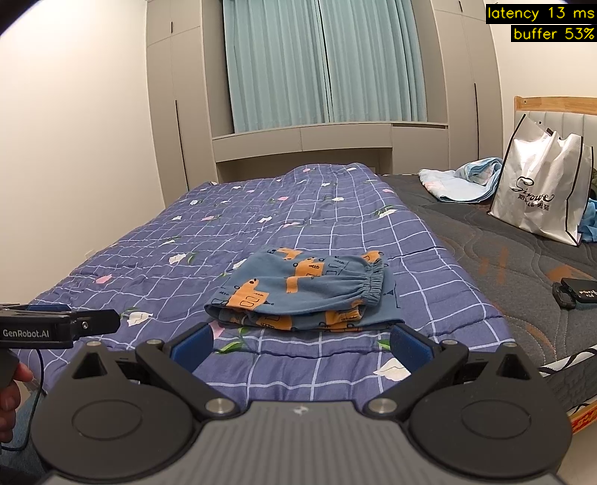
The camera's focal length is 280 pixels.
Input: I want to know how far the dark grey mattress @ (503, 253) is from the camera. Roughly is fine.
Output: 50 cm.
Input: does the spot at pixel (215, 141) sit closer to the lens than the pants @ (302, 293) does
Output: No.
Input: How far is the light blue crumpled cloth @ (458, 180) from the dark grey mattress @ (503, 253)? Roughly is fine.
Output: 70 cm.
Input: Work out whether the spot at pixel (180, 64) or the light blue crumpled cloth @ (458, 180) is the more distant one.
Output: The spot at pixel (180, 64).
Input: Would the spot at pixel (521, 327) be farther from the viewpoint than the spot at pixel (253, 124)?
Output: No.
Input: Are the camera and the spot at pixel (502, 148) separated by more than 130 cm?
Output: Yes.
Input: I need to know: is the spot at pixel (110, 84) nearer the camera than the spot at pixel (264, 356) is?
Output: No.
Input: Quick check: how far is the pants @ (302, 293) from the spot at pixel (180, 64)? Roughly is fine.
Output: 229 cm.
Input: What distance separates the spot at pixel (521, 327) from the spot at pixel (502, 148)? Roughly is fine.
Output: 221 cm.
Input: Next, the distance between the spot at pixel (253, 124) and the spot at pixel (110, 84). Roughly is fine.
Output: 134 cm.
